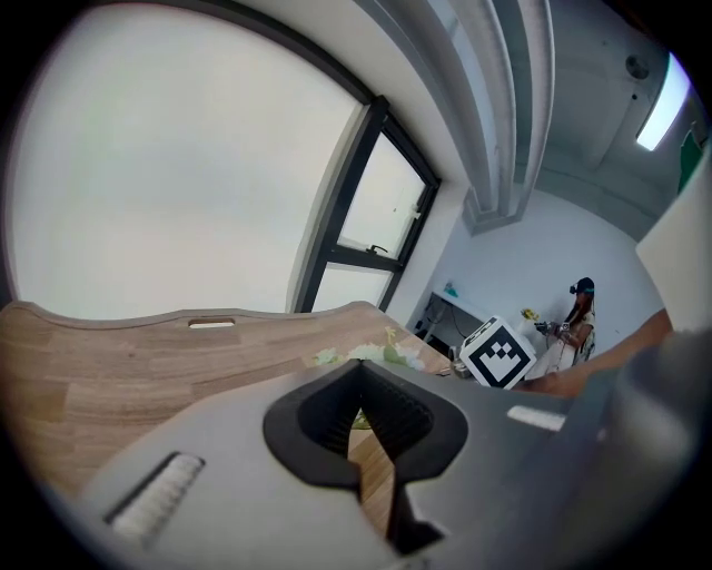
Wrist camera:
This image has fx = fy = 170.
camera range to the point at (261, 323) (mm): 428
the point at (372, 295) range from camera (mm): 1485
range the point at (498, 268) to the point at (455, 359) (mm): 2160
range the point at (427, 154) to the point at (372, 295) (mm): 1212
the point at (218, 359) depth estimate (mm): 268
